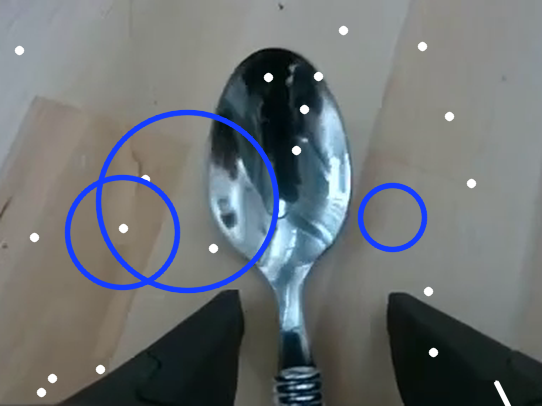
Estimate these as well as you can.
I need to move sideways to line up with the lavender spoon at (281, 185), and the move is 0.8 centimetres left.
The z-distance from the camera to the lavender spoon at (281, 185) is 10.2 centimetres.
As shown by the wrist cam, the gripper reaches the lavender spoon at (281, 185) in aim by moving up.
